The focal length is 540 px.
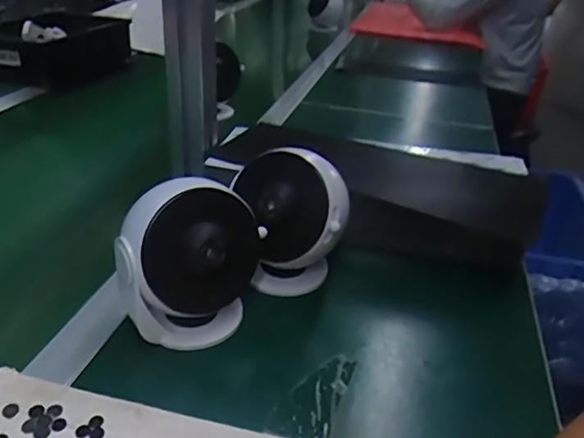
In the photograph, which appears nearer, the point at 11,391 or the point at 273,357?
the point at 11,391

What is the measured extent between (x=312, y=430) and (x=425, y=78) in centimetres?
101.6

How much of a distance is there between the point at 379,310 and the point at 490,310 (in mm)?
116

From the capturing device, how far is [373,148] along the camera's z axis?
2.098 feet

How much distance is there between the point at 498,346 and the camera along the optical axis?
508mm

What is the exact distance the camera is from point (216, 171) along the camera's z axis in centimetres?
57.3

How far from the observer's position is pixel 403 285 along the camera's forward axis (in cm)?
56.0

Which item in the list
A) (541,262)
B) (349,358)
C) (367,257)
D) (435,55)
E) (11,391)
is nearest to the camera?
(11,391)

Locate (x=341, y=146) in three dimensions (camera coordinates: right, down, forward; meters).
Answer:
(0.061, -0.089, 0.664)

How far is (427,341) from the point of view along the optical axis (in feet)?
1.520

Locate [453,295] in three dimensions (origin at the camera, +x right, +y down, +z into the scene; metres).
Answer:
(0.163, 0.077, 0.545)

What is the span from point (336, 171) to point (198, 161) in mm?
179

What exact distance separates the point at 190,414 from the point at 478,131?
85.6cm

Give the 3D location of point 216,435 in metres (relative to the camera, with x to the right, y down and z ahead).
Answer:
(-0.051, 0.146, 0.366)

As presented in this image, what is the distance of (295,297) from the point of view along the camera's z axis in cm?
50.6

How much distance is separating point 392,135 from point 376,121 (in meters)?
0.045

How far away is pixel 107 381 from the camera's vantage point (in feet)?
1.304

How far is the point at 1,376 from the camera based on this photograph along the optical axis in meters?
0.388

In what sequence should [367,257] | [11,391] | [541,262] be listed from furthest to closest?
1. [541,262]
2. [367,257]
3. [11,391]

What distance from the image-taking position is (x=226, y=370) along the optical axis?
417 millimetres

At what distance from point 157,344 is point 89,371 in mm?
53

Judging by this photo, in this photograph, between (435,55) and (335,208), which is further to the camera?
(435,55)

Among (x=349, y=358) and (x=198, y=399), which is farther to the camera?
(x=349, y=358)
